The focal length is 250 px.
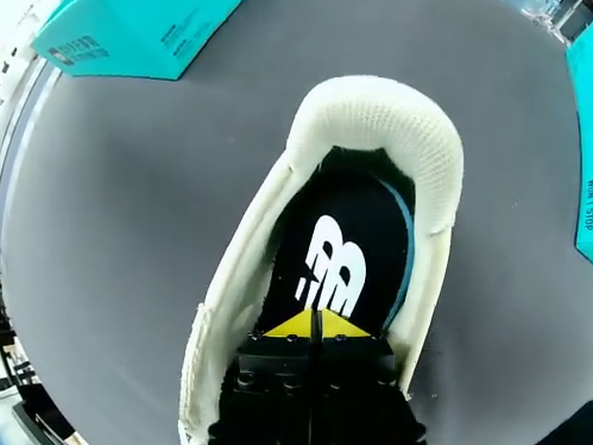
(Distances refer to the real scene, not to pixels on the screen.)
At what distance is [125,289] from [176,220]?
91 mm

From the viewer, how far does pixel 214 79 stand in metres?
0.19

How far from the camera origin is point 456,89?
0.15 m

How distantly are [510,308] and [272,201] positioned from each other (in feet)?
0.63

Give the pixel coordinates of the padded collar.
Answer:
(379, 127)

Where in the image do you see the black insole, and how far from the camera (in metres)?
(338, 259), 0.109 metres

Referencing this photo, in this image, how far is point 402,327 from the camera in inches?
3.09

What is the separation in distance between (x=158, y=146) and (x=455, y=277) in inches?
10.17

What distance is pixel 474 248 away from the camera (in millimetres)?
142

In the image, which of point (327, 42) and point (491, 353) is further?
point (327, 42)

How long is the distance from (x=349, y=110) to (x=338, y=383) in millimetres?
76

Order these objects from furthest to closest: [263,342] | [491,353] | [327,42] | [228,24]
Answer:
1. [228,24]
2. [327,42]
3. [491,353]
4. [263,342]

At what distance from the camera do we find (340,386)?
2.52 inches

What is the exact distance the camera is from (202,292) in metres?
0.17

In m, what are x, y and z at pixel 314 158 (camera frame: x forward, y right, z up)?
(0.073, 0.005, 0.019)

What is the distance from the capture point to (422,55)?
158mm

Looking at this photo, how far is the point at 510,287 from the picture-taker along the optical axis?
133mm

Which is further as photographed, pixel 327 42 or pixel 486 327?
pixel 327 42

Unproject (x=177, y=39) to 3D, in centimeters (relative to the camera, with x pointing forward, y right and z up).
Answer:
(16.3, -11.2, 16.3)
